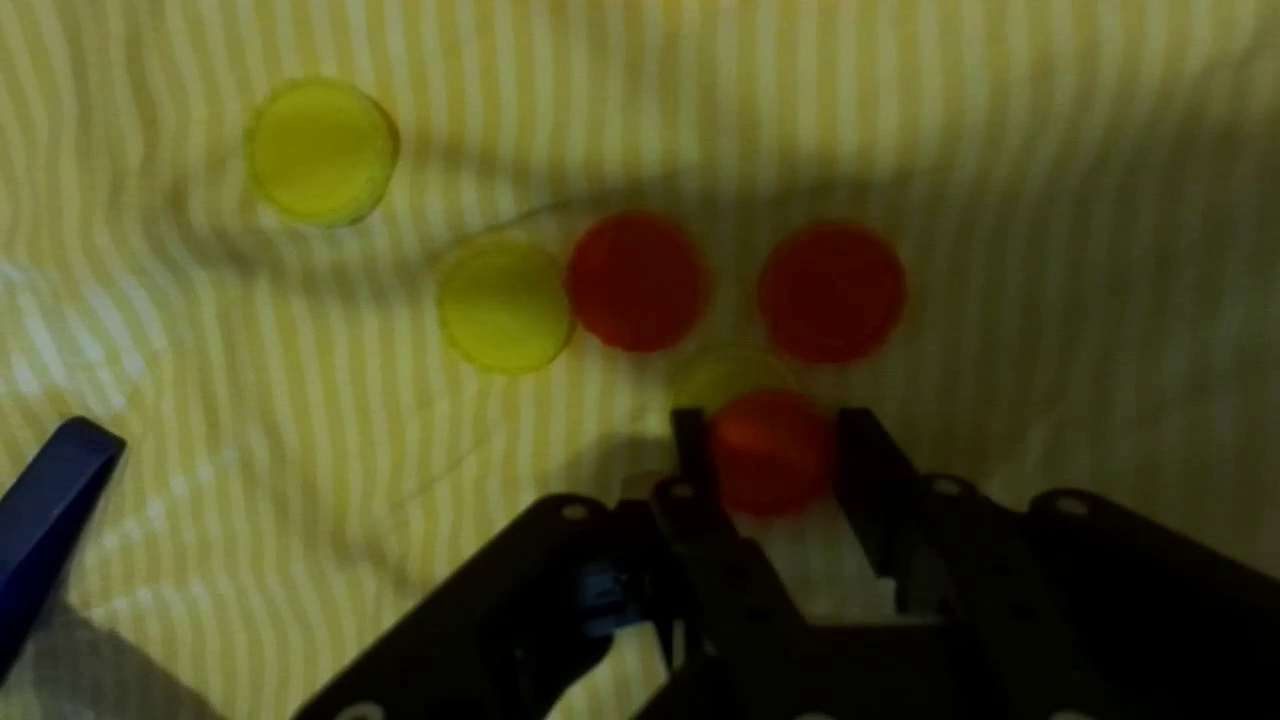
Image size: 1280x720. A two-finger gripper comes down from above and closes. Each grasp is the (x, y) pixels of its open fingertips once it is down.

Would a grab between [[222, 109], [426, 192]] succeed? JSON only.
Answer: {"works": false, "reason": "slips"}

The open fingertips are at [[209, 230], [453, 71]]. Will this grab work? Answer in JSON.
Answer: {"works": true}

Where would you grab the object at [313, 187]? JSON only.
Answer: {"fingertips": [[206, 223], [457, 80]]}

